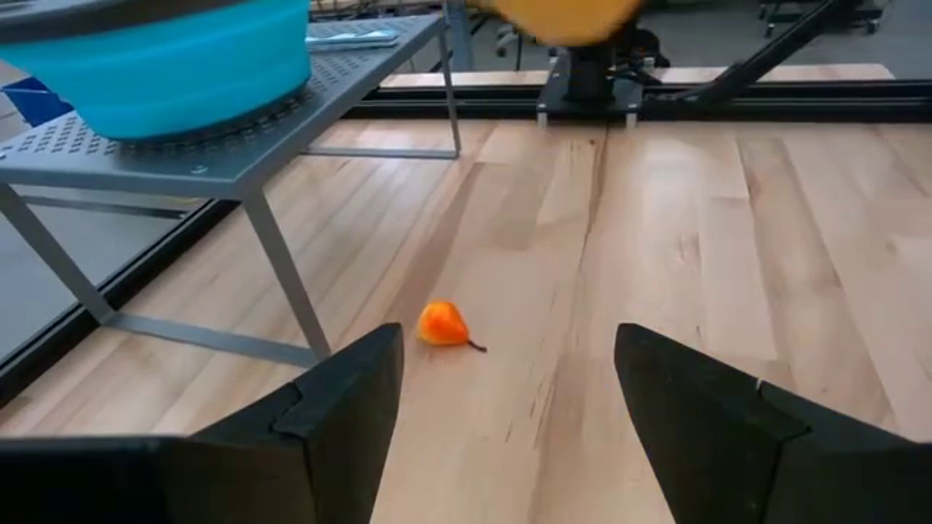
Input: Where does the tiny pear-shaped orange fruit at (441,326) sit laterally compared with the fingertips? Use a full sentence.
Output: Lining my fingers up with the tiny pear-shaped orange fruit at (441,326) takes a sideways move of 30 millimetres to the left.
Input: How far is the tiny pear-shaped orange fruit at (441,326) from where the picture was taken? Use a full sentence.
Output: The tiny pear-shaped orange fruit at (441,326) sits 325 millimetres from the camera.
